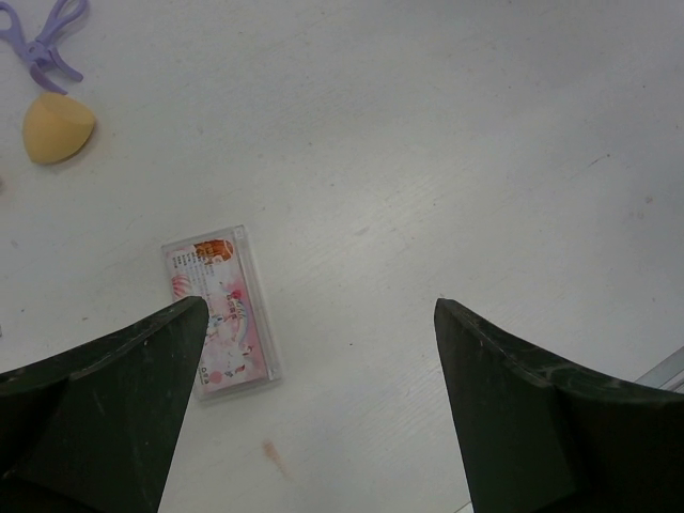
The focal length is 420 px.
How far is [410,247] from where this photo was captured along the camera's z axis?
32.8 cm

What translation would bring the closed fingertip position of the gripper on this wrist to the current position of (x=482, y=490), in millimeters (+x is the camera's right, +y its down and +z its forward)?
(42, 40, -46)

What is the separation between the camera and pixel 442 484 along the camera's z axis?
301 millimetres

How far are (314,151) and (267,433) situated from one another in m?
0.219

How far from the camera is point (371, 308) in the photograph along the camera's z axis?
1.049ft

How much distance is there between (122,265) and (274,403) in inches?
6.14

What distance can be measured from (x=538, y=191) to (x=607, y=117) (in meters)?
0.092

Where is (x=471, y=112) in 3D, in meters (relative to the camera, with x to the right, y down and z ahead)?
(0.114, -0.123, 0.346)

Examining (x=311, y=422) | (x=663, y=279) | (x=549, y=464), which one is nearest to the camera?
(x=549, y=464)

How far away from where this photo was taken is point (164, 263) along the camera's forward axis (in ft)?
1.052

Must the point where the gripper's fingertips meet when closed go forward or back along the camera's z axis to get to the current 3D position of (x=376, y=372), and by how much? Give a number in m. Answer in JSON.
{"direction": "forward", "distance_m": 0.163}

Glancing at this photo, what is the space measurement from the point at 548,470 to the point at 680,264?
1.163 ft

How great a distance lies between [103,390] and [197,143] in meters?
0.285

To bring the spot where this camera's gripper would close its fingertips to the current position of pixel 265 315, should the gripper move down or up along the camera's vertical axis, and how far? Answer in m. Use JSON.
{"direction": "down", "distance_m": 0.025}

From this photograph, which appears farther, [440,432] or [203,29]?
[203,29]

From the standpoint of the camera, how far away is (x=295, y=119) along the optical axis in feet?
1.121

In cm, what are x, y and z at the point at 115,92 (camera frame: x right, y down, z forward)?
(-17.9, -13.8, 34.1)

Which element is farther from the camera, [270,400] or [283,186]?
[283,186]

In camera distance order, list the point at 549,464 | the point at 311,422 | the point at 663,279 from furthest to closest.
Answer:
1. the point at 663,279
2. the point at 311,422
3. the point at 549,464

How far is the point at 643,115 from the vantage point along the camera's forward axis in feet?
1.145

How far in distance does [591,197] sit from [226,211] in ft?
0.964

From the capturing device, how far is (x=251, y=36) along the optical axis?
0.352m

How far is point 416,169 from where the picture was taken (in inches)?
13.29

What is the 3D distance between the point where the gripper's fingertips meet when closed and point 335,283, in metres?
0.172

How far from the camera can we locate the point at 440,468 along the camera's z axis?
0.994 ft

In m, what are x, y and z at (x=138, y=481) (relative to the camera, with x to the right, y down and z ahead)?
(-0.048, 0.054, 0.101)

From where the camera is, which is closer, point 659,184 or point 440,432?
point 440,432
